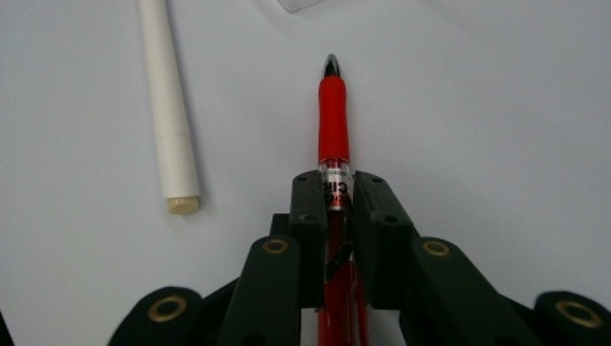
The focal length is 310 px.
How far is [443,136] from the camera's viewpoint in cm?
12.8

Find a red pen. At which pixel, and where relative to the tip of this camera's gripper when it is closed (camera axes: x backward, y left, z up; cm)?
[332,108], offset (0.3, -0.1, 2.9)

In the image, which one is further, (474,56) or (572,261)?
(474,56)

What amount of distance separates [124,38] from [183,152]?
0.09 meters

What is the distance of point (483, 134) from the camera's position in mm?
128

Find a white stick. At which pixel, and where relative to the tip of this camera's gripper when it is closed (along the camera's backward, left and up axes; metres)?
(167, 108), offset (-0.016, 0.065, 0.033)

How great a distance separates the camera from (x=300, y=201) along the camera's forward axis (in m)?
0.08

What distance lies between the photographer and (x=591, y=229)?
0.11 metres

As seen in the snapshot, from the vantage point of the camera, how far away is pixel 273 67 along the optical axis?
0.482ft

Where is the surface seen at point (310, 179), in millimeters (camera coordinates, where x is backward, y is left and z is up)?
(-92, -2, -2)

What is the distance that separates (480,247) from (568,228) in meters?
0.03

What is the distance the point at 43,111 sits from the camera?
0.459 feet

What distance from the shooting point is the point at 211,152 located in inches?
5.05

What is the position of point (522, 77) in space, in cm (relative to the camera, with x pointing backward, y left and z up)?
(-14.0, -9.8, 4.3)

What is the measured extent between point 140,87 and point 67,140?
0.04 metres

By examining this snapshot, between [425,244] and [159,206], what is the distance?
0.10m

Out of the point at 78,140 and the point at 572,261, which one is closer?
the point at 572,261

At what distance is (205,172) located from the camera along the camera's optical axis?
0.408 ft

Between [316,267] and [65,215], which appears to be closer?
[316,267]
